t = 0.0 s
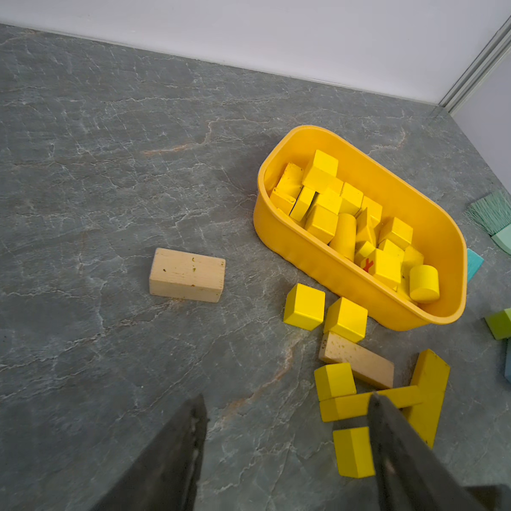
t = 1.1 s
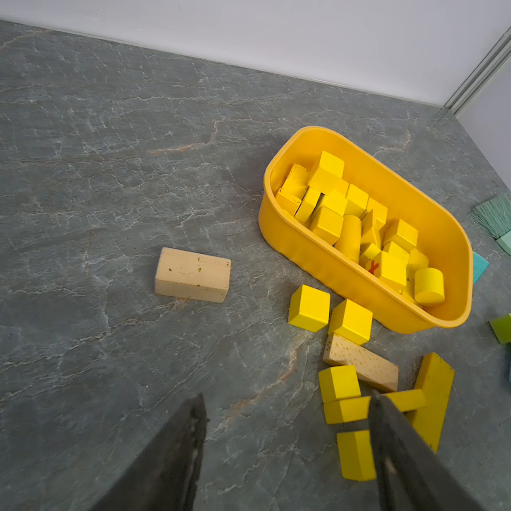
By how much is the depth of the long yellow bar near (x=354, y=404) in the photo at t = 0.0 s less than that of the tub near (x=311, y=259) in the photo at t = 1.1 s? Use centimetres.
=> 5.1
